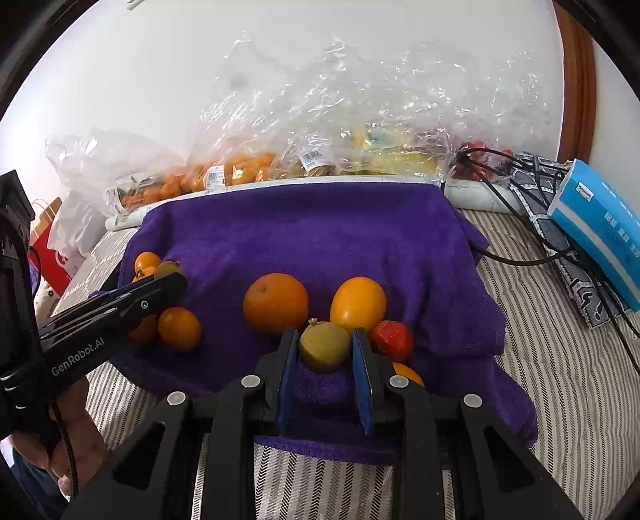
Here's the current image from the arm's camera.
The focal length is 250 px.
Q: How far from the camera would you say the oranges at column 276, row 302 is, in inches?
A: Looks like 5.6in.
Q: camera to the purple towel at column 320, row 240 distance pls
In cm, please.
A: Around 21.9cm.
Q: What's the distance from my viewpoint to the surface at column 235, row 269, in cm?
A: Close to 21.0cm.
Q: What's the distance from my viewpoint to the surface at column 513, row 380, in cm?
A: 10.5cm or so.
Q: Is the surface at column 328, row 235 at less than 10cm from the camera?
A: No
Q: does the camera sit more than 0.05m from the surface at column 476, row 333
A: Yes
